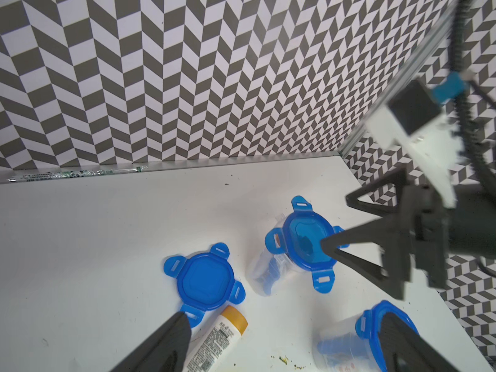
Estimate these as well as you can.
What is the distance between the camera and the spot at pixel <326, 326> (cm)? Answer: 35.2 cm.
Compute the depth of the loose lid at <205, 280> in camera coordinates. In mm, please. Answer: 334 mm.
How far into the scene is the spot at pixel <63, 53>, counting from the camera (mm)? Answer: 295 mm.
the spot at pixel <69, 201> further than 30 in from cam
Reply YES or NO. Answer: NO.
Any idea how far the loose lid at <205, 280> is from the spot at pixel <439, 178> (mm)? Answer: 322 mm.
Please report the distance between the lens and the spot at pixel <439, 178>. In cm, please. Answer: 14.3 cm.
